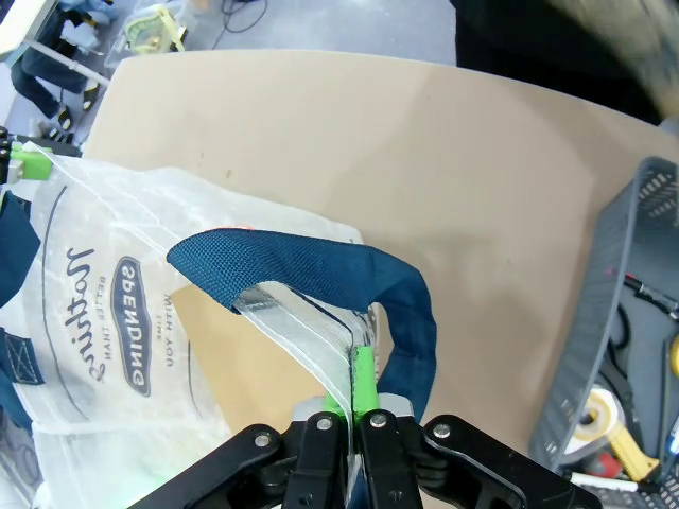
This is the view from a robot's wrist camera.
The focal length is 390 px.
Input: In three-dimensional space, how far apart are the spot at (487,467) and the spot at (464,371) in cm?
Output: 26.6 cm.
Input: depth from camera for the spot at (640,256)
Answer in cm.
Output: 26.4 cm.
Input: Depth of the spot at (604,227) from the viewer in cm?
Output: 26.1 cm.
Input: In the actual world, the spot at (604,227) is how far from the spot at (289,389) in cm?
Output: 32.5 cm.
